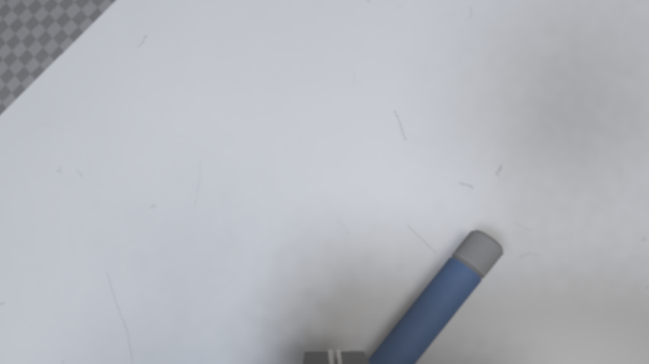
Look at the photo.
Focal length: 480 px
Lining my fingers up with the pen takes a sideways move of 28 mm to the right.
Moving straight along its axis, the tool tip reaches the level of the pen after 13 mm.
